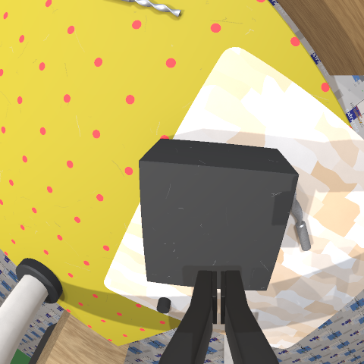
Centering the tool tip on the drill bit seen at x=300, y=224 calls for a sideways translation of 9 cm right.
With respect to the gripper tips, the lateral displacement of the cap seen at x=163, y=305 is 7 cm left.
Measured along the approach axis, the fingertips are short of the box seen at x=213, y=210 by 7 cm.
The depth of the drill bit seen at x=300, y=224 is 25 cm.
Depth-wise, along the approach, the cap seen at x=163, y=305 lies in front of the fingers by 12 cm.
